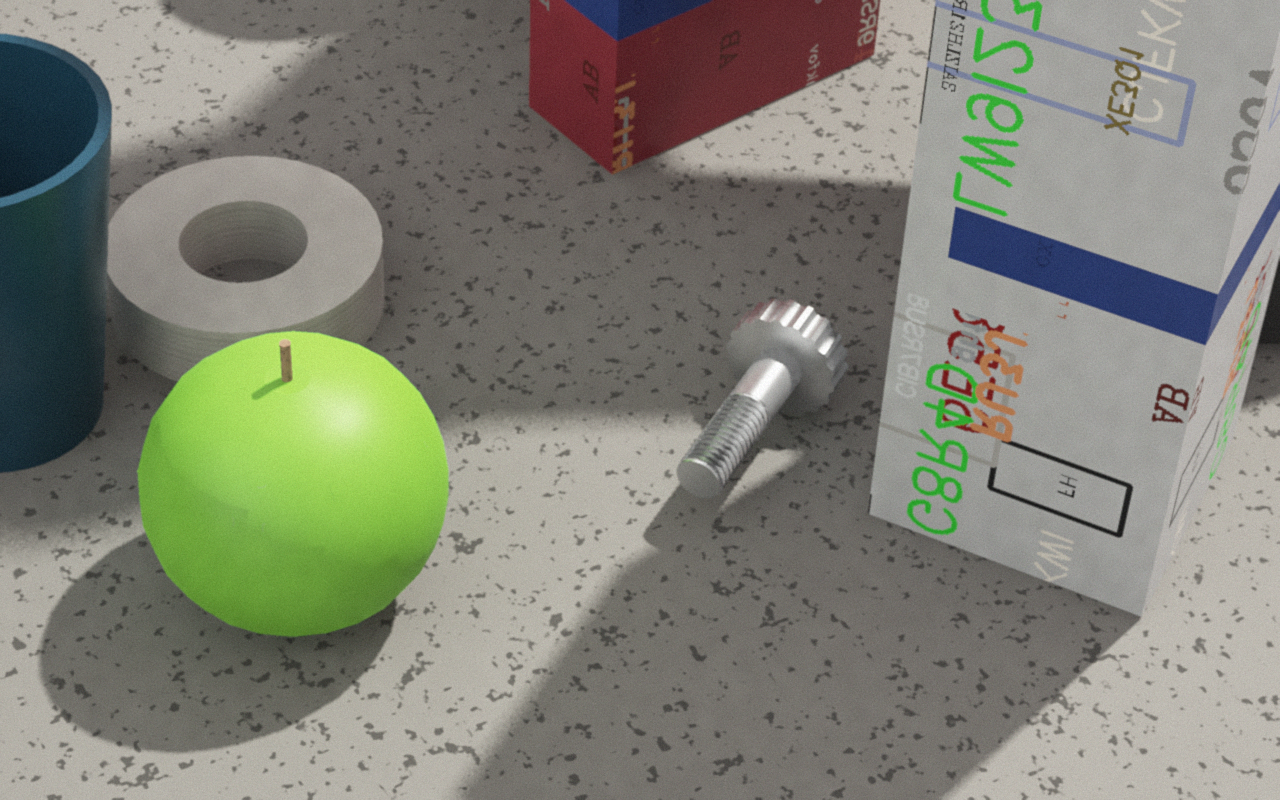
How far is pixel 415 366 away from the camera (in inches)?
26.82

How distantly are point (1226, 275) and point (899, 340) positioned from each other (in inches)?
3.10

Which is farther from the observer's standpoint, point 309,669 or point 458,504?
point 458,504

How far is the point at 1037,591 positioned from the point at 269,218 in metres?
0.22

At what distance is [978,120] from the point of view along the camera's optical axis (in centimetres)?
56.3

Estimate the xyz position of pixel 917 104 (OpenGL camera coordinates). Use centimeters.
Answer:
(7.7, 8.2, -76.9)

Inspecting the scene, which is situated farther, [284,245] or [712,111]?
[712,111]

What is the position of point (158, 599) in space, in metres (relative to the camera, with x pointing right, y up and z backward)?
(-0.108, -0.045, -0.621)

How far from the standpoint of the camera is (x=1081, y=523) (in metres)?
0.62

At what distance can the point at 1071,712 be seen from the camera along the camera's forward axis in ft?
1.99

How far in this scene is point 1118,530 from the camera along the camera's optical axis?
0.61 metres

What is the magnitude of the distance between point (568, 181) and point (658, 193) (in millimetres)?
24

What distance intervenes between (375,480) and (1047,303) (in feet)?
0.48

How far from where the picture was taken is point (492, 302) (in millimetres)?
700

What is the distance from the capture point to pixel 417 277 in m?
0.71

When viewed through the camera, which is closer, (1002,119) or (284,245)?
(1002,119)

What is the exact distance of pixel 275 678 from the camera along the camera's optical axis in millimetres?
605
